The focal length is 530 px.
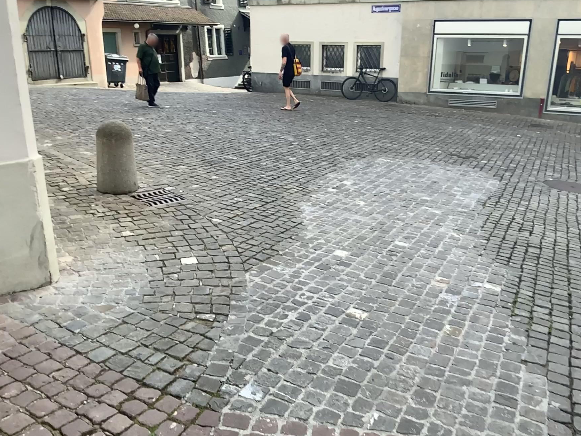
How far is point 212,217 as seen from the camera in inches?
185

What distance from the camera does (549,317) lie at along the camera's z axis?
3310mm

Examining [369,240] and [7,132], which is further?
[369,240]

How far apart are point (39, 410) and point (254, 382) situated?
0.89 m

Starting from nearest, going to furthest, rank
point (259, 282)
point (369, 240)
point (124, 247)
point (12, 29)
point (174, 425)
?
point (174, 425)
point (12, 29)
point (259, 282)
point (124, 247)
point (369, 240)

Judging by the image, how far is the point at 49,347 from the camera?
2.55 meters

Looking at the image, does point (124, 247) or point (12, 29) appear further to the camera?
point (124, 247)

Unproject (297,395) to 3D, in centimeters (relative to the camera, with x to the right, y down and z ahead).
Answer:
(3, 78, 232)

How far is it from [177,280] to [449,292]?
1.81 metres

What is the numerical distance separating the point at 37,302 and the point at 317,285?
1676mm

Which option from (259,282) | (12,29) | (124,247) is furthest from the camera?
(124,247)

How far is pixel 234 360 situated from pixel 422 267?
1909 millimetres

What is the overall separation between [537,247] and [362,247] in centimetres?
169

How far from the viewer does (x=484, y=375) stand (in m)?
2.60

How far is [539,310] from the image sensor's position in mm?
3412

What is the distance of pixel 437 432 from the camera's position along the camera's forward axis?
7.04ft

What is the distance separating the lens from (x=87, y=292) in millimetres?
3142

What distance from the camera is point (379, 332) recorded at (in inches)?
116

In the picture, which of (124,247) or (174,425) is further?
(124,247)

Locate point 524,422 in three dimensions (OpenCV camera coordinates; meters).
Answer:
(1.00, 0.87, 2.26)

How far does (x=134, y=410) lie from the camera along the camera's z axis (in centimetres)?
216

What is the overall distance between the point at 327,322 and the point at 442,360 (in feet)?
2.13

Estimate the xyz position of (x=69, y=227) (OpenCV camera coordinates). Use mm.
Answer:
(-1764, 75, 4238)
